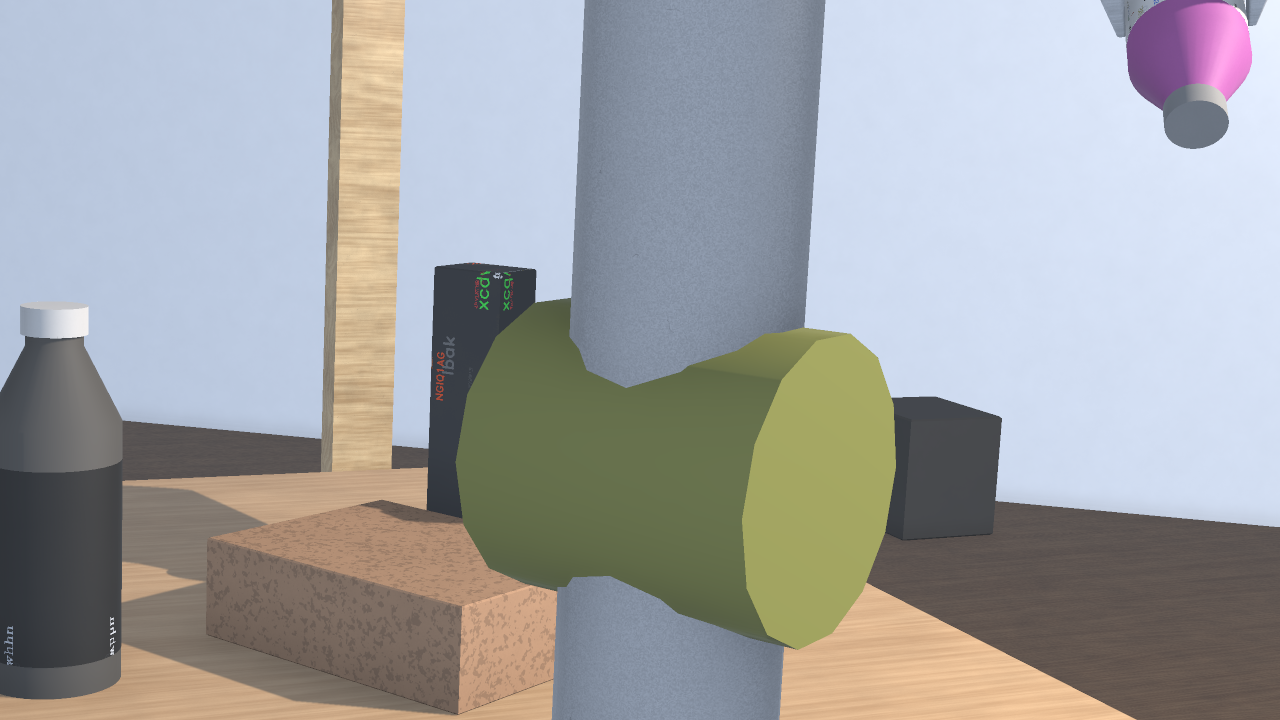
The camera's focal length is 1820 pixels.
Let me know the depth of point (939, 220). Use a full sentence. The camera sees point (939, 220) at a depth of 4.36 meters.
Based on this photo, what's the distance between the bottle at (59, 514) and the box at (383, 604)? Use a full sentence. The bottle at (59, 514) and the box at (383, 604) sit about 0.15 meters from each other.
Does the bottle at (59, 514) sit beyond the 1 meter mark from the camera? No
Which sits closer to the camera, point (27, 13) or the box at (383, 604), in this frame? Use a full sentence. Of point (27, 13) and the box at (383, 604), the lower depth value goes to the box at (383, 604).
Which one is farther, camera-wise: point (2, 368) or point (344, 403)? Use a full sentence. Comparing point (344, 403) and point (2, 368), the more distant object is point (2, 368).
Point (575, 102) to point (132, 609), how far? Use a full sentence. The straight-line distance between point (575, 102) and point (132, 609) is 3.61 meters.
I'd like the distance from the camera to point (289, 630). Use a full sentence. Seen from the camera, point (289, 630) lies at a depth of 0.90 meters.
